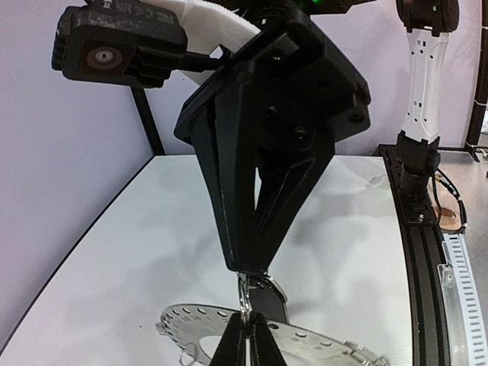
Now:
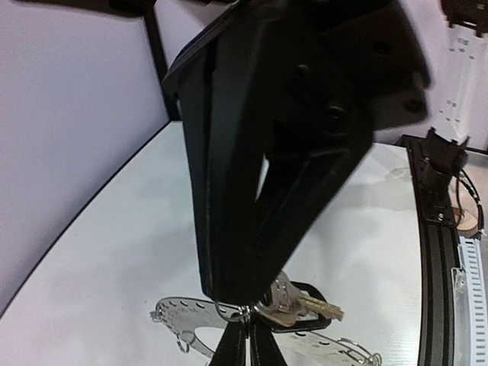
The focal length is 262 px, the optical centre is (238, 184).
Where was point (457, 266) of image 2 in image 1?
[443, 262]
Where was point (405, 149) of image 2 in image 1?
[382, 158]
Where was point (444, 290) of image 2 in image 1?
[432, 286]
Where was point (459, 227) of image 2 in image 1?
[441, 225]
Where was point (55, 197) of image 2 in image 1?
[50, 233]
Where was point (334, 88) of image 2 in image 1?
moved
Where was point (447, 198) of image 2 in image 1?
[427, 199]
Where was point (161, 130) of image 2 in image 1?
[146, 165]
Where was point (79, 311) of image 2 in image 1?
[80, 339]
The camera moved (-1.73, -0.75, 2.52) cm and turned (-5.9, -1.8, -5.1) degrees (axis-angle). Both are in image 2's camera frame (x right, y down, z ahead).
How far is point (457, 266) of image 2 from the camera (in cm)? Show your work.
Same point in image 1: (443, 262)
Lens distortion: too large to triangulate
Depth ≈ 31.7 cm
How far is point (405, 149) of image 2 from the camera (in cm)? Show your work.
Same point in image 1: (382, 158)
Lens distortion: too large to triangulate
Depth ≈ 56.5 cm
